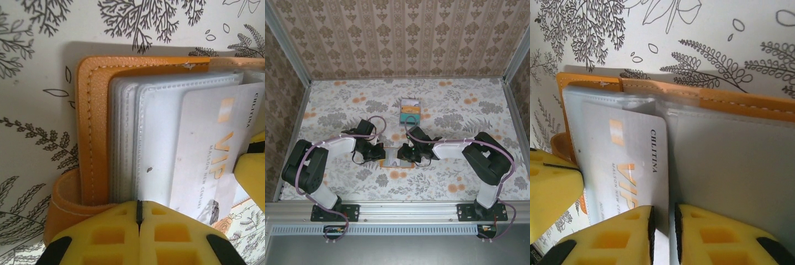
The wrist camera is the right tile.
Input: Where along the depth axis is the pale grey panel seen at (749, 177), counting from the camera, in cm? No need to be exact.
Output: 7 cm
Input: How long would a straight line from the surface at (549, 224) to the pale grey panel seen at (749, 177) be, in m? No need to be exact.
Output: 0.11 m
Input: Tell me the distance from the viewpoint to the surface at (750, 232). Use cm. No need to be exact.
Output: 7 cm
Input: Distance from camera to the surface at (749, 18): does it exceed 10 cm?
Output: nope
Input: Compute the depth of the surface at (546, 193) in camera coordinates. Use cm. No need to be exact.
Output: 11 cm
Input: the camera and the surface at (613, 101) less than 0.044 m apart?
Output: nope
